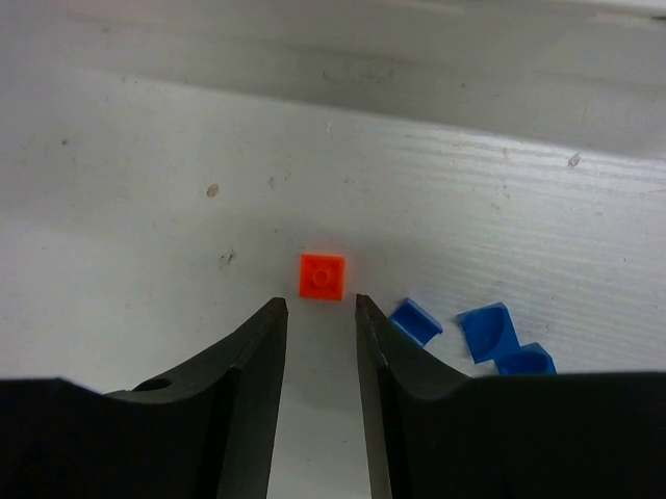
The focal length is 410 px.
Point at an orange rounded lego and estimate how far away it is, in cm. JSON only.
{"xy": [323, 270], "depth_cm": 15.0}
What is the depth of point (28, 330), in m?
0.183
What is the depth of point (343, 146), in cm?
14.8
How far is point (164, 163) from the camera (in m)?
0.163
